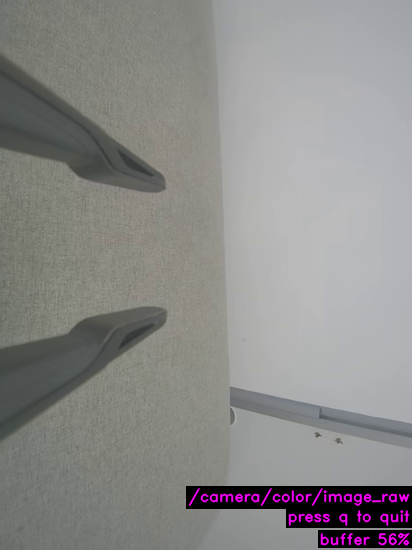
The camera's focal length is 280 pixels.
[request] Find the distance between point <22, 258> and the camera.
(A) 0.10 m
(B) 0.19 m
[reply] B
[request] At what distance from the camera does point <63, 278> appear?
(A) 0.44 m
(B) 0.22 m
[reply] B
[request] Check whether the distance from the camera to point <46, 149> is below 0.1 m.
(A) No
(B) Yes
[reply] B
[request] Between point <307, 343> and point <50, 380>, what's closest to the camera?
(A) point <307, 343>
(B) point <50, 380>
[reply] B
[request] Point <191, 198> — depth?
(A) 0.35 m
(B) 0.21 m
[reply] A
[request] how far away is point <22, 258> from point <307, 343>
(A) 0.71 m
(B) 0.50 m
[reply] B
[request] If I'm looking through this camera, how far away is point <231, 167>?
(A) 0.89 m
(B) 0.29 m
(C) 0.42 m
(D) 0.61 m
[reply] D
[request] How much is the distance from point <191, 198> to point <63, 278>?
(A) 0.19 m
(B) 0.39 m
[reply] A
